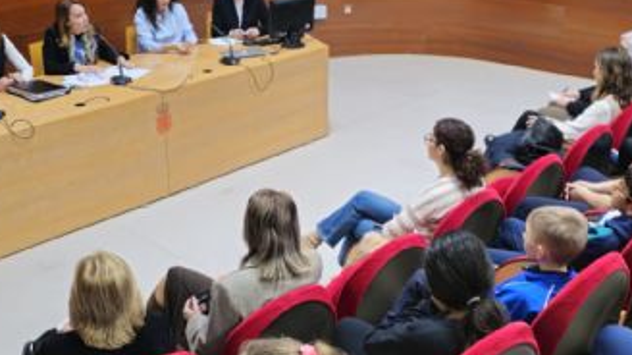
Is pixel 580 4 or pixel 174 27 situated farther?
pixel 580 4

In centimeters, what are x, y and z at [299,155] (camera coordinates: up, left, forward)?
(15, 11, 593)

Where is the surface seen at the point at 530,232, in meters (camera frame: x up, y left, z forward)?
(-0.17, -0.66, 2.66)

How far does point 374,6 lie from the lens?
320 inches

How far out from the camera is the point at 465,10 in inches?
319

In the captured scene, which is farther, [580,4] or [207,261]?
[580,4]

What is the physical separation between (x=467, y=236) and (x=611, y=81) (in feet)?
8.55

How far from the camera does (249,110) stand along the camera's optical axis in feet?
18.5

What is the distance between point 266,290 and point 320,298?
29 cm

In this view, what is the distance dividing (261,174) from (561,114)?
77.2 inches

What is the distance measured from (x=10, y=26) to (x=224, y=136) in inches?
76.7

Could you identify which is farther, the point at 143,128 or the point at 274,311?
the point at 143,128

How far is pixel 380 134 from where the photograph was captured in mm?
6265

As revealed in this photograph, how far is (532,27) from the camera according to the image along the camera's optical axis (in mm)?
7808

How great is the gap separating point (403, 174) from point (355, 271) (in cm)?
265

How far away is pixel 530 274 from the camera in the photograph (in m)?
2.70

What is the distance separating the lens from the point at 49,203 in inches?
184

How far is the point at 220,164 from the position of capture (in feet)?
18.3

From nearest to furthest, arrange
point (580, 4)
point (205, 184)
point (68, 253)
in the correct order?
point (68, 253)
point (205, 184)
point (580, 4)

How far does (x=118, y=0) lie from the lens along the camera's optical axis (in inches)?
268

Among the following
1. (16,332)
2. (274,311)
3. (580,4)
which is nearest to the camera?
(274,311)

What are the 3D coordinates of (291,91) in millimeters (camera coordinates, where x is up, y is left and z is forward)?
(584, 164, 5882)

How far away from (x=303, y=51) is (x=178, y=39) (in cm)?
92
